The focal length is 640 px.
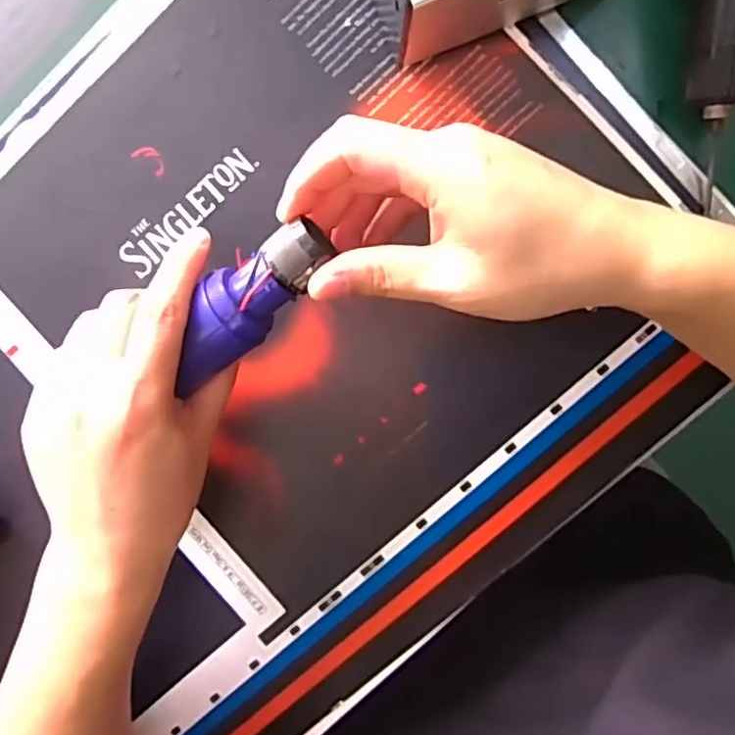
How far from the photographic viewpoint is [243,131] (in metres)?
0.346

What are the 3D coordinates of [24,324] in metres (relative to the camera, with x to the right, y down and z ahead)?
(-0.204, -0.025, 0.360)

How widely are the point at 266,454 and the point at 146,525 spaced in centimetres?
9.8

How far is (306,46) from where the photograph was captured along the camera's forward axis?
13.44 inches

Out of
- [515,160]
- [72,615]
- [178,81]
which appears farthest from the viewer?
[178,81]

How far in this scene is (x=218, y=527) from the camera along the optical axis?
14.79 inches

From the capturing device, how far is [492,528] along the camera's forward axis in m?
0.373

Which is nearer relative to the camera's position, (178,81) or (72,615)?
(72,615)

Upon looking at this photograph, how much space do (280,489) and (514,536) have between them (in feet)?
0.441

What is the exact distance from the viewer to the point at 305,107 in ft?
1.134

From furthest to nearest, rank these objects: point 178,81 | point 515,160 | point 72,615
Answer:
point 178,81, point 72,615, point 515,160

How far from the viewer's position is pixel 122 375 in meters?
0.264

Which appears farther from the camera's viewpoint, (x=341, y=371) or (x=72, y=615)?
(x=341, y=371)

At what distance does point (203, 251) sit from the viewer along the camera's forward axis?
284 mm

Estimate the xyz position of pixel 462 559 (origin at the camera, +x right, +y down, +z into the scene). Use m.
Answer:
(0.051, 0.107, 0.375)

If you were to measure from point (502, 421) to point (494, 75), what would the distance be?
0.189 metres

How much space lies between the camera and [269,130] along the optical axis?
347 mm

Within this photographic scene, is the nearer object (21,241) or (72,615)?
(72,615)

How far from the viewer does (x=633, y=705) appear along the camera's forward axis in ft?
0.989

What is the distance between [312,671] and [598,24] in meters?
0.397

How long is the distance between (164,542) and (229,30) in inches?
10.79

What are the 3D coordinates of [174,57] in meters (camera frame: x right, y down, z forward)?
(-0.109, -0.175, 0.340)

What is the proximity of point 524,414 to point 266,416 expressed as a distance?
0.475 feet
